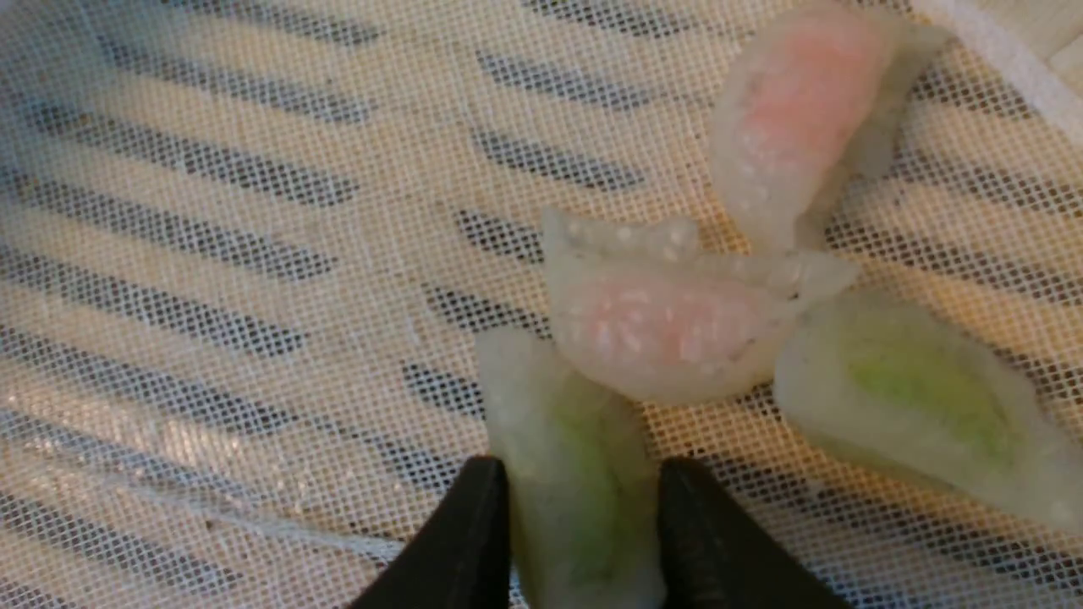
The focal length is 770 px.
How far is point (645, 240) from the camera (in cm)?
11.6
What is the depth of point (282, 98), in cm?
13.3
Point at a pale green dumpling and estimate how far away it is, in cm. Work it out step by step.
Position in the image: (566, 423)
Edges: (506, 478), (652, 457)
Apparent size = √((652 - 506)² + (478 - 457)²) = 148 px
Actual size ≈ 2.2 cm
Distance from the camera = focal length × actual size / apparent size = 770 × 2.2 / 148 = 11.4 cm
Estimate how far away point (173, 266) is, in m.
0.13
